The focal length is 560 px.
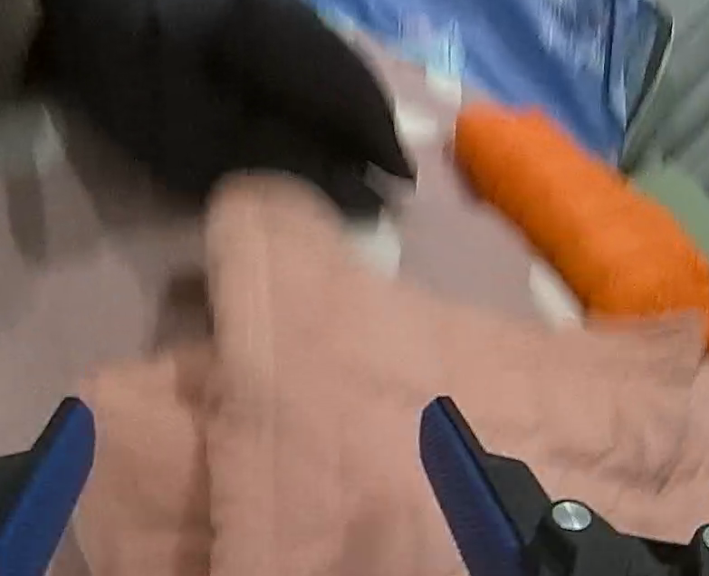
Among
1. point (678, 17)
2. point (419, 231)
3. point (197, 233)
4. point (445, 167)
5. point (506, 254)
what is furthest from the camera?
point (678, 17)

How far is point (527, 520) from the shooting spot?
0.082 m

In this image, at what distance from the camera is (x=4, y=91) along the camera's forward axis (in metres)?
0.188

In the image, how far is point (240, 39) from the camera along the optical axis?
0.599ft

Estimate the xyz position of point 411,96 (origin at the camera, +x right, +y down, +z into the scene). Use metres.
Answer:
(0.078, -0.242, 0.682)

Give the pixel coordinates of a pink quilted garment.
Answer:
[345, 453]

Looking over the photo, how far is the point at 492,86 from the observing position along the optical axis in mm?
1008

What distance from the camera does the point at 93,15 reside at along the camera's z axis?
175 millimetres

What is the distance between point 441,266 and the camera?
353 millimetres

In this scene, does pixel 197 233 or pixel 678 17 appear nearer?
pixel 197 233

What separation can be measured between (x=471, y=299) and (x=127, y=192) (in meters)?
0.224

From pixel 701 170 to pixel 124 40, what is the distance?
1609mm

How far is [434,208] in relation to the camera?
39.4 cm

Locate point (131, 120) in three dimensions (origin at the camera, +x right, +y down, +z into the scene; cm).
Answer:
(-8.3, -6.4, 19.2)

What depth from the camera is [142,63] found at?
0.173 meters

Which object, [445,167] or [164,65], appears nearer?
[164,65]

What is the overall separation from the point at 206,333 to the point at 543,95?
107.1cm

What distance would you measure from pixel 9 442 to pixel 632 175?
152.1 cm
